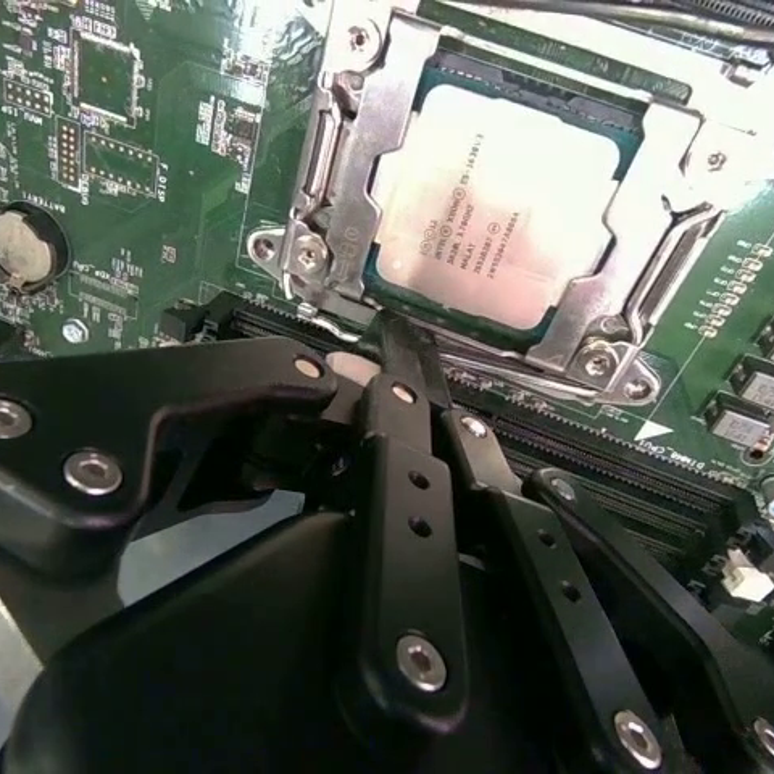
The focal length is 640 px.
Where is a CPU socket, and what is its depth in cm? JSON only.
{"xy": [502, 194], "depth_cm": 12.8}
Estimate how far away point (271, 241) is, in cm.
15.6
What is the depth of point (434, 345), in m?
0.150
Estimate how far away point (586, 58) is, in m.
0.116
